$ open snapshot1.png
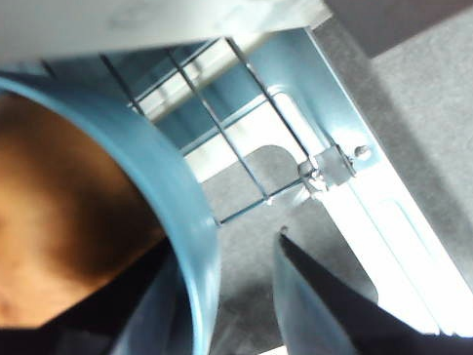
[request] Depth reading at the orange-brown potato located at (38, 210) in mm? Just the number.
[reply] 114
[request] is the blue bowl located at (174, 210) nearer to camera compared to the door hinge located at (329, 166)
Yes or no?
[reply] Yes.
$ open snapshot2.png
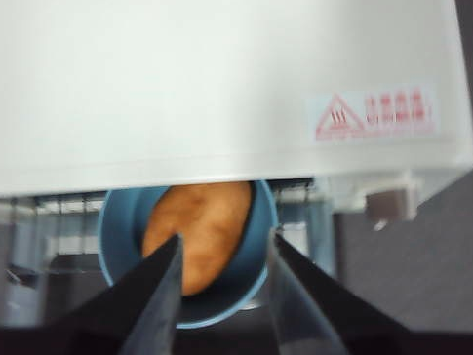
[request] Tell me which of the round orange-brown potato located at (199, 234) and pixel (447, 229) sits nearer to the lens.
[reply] round orange-brown potato located at (199, 234)
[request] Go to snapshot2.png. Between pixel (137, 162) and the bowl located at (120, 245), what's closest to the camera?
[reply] pixel (137, 162)
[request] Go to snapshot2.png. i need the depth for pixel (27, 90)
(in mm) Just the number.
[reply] 244
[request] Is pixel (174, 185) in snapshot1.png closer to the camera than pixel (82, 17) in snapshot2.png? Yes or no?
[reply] Yes.
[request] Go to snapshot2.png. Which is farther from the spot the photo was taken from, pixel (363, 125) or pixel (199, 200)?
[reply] pixel (199, 200)
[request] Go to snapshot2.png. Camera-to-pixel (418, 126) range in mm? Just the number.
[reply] 195
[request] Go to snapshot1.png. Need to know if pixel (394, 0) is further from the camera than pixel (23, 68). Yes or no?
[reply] No.
